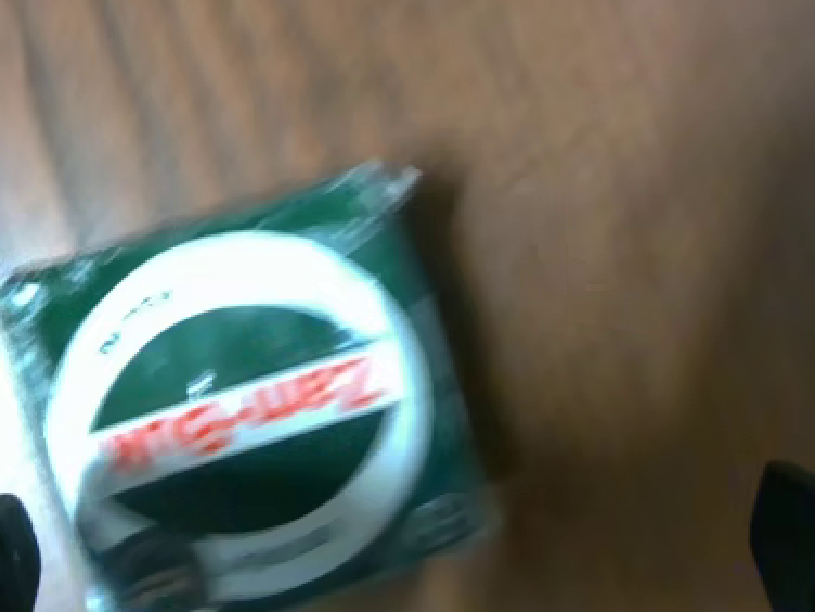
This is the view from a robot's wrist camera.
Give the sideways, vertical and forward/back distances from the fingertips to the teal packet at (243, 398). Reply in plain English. Move 0.020 metres left, 0.010 metres up and 0.021 metres forward.
